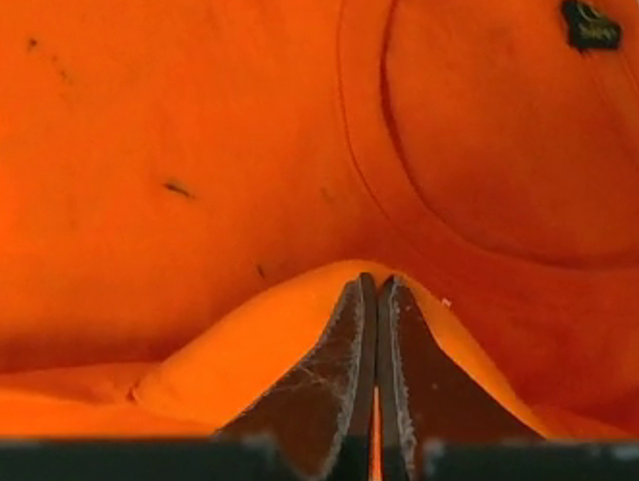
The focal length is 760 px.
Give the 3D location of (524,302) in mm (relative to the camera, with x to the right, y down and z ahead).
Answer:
(71, 21, 257)

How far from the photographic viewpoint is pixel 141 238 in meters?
0.32

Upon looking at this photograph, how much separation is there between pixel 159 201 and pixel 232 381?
0.278 feet

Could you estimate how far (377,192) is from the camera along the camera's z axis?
0.27 meters

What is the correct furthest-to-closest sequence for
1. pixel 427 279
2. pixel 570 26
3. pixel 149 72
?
pixel 149 72 → pixel 427 279 → pixel 570 26

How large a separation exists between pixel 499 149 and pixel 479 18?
1.71 inches

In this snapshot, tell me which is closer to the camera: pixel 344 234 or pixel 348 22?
pixel 348 22

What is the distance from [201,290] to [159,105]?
7.6 centimetres

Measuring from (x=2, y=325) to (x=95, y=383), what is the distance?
0.259ft

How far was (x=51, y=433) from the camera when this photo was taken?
32.8 cm

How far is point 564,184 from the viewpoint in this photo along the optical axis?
24.3cm

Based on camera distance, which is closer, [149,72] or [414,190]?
[414,190]

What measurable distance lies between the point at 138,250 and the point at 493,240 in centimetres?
15.1

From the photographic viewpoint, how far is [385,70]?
25.6cm

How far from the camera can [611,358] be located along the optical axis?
0.825ft

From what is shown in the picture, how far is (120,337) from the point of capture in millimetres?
337

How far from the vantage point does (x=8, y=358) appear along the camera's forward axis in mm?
374

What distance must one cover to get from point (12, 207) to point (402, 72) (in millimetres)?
197

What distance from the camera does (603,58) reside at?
22.7cm

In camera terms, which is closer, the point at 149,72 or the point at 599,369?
the point at 599,369

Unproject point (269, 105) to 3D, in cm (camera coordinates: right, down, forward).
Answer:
(-1.8, -5.0, 28.0)

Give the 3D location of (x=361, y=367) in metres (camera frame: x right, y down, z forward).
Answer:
(0.006, 0.017, 0.102)

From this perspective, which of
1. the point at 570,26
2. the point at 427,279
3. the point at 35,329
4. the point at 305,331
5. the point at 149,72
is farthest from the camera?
the point at 35,329
